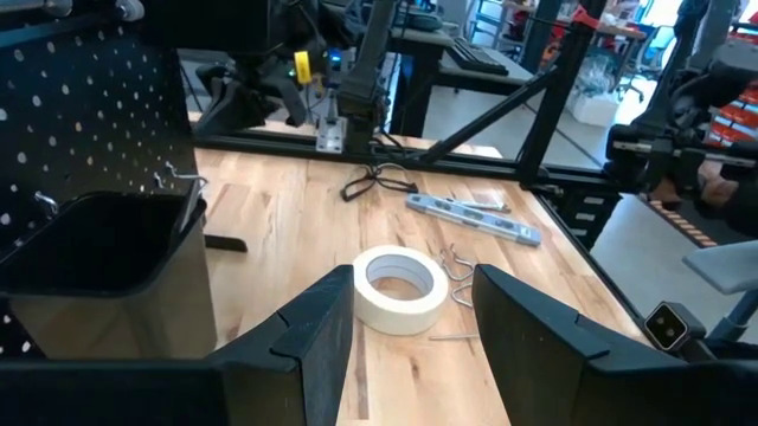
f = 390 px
### With respect to the picture, does the roll at pixel (x=396, y=317) head down or up to reach the peg board at pixel (x=96, y=123)?
up

### To end up at the peg board at pixel (x=96, y=123), should the roll at pixel (x=396, y=317) be nudged left or right?
left

